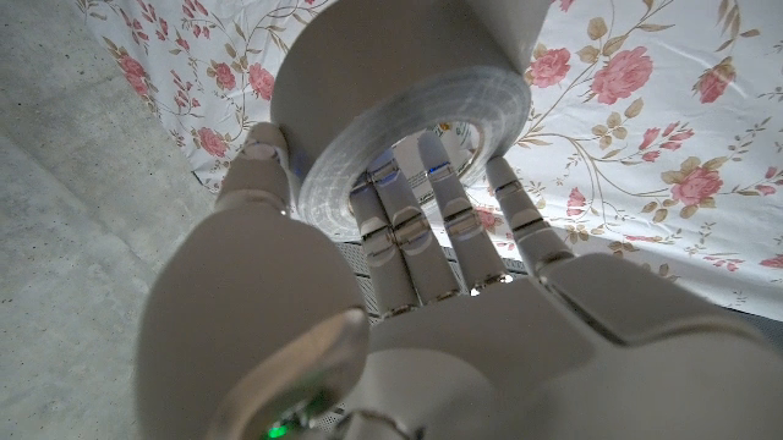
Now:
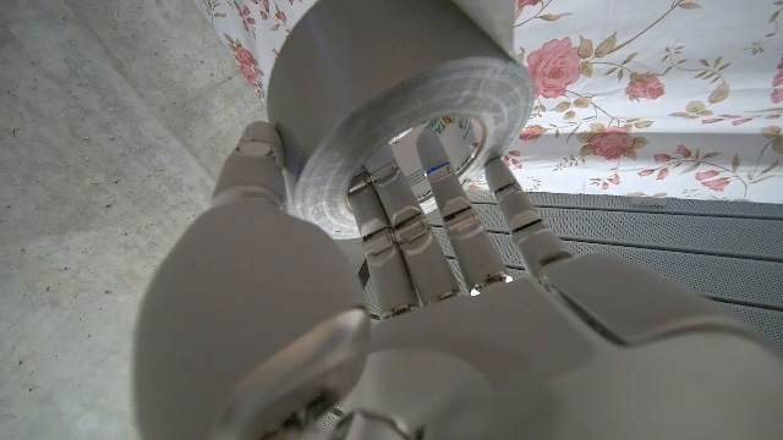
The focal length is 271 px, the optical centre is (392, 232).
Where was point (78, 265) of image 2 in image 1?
out of view
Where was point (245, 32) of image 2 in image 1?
[133, 43]
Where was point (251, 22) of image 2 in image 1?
[143, 37]
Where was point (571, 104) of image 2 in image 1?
hidden
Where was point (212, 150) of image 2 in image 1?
[78, 164]
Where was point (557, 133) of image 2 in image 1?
hidden
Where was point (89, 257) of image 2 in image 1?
out of view
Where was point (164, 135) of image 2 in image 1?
[0, 143]
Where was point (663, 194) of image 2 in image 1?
[514, 259]
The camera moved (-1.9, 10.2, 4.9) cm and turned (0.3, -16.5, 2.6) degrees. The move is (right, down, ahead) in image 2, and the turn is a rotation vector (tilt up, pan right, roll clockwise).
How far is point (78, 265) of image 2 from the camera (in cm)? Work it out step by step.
Same point in image 1: out of view, so can't triangulate
Depth by eye ≈ 58.6 cm
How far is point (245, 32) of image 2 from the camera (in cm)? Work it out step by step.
Same point in image 1: (133, 43)
Lens distortion: small, but non-square pixels can throw off triangulation
Depth by eye ≈ 64.0 cm
